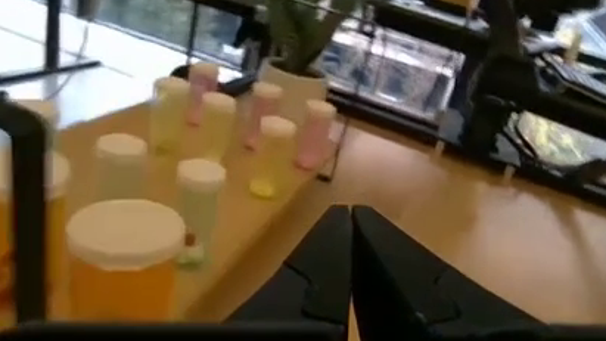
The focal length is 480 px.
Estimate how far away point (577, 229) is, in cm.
56.8
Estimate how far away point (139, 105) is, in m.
0.463
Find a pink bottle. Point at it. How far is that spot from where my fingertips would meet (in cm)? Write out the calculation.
Where the fingertips would meet: pixel (349, 231), depth ≈ 11.0 cm
Pink bottle: pixel (319, 118), depth ≈ 42.4 cm
Ahead = object depth − fingertip depth = 42.4 − 11.0 = 31.4 cm
Right of the fingertips ≈ 0.2 cm
Down from the fingertips ≈ -4.5 cm
Distance = √(ahead² + right² + down²) = √(31.4² + 0.2² + (-4.5)²) = 31.7 cm
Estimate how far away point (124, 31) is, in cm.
354.7
